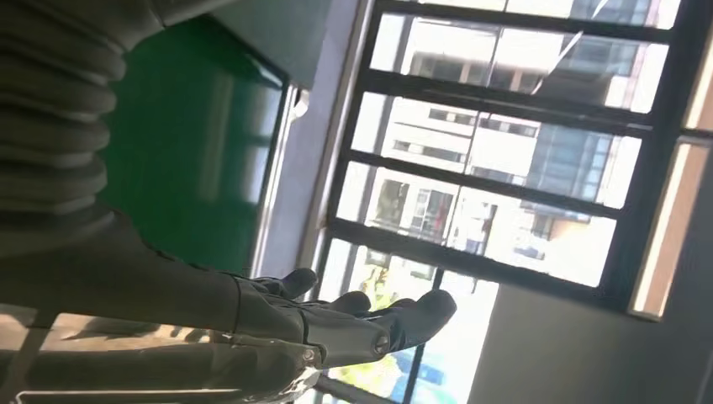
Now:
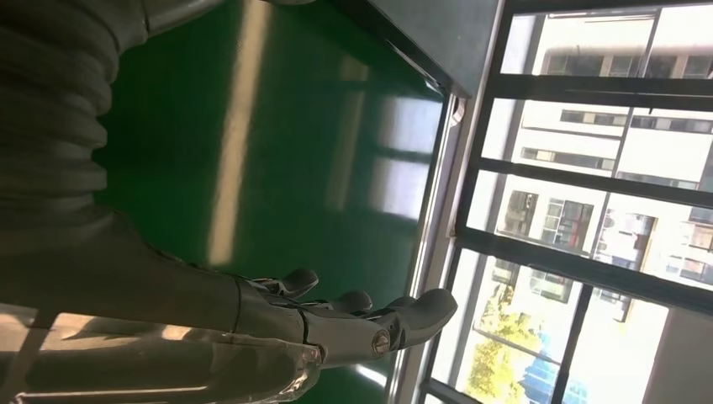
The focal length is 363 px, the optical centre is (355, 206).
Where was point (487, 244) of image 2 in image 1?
[357, 234]
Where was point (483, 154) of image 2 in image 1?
[354, 146]
